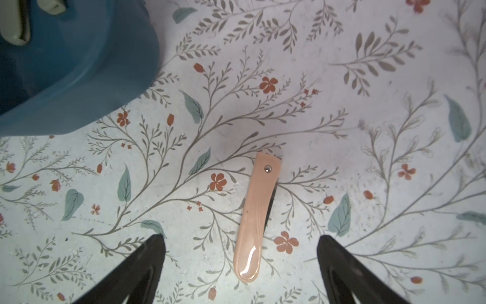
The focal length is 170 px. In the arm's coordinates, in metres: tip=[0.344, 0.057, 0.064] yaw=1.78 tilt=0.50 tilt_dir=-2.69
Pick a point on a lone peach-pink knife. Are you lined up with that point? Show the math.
Lone peach-pink knife: at (259, 210)
Where the gripper would land: (248, 217)
Gap right in the image ~ 0.009 m
Gap up in the image ~ 0.005 m
Image right, in the arm's axes = (cos(yaw), sin(yaw)) = (cos(1.78), sin(1.78)) = (-0.208, 0.978)
Image up, in the arm's axes = (-sin(yaw), cos(yaw)) = (-0.978, -0.208)
Move = gap right * image right + gap up * image up = 0.009 * (-0.208, 0.978) + 0.005 * (-0.978, -0.208) = (-0.007, 0.008) m
New position = tip + move = (0.344, 0.057) + (-0.007, 0.008) = (0.337, 0.065) m
Distance to move = sqrt((-0.007)**2 + 0.008**2) = 0.011 m
Lined up (within 0.02 m)? 0.011 < 0.02, so yes
